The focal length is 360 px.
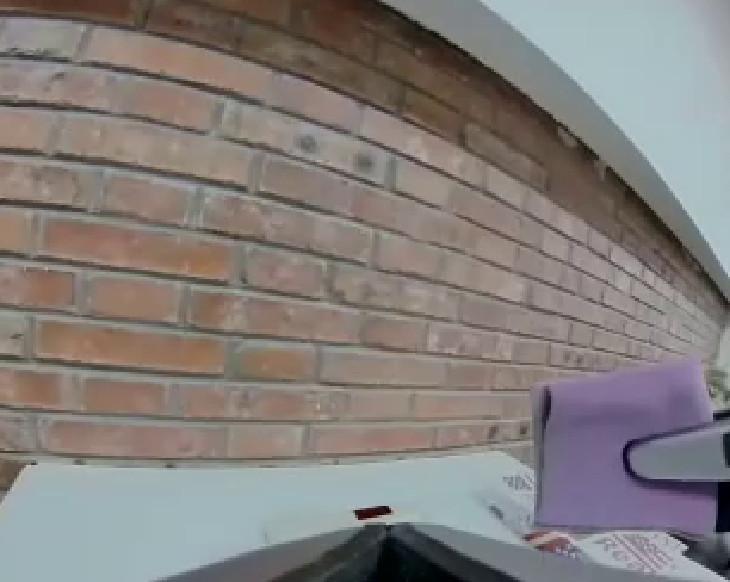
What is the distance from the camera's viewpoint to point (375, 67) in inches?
20.14

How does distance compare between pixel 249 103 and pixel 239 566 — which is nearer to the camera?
pixel 239 566

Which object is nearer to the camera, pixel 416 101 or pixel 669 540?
pixel 669 540

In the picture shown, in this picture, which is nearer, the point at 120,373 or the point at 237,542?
the point at 237,542

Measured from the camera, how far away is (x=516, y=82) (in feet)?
1.894

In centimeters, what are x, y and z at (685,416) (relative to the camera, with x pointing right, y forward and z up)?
(20.0, 16.8, -7.1)

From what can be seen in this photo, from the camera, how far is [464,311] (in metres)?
0.620

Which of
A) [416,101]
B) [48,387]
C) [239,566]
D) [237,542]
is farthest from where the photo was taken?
[416,101]

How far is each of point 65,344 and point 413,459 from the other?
0.549 metres

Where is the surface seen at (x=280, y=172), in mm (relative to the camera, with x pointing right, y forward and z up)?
(-109, 463, 155)

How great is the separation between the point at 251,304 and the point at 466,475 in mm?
440

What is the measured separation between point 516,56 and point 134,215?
587 mm

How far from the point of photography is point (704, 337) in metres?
1.429

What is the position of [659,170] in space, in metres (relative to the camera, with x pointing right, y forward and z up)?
(0.666, 0.682, 0.302)

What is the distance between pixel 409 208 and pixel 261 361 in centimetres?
31.4

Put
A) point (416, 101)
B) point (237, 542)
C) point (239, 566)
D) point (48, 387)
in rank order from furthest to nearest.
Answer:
point (416, 101), point (48, 387), point (237, 542), point (239, 566)

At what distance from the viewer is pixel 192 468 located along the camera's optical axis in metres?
0.422

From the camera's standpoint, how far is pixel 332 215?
499mm

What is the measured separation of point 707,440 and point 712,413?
1.37 inches

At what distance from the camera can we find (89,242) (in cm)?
36.5

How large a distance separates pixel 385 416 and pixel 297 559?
0.507m

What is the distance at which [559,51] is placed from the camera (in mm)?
490

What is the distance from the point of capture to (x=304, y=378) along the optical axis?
493mm
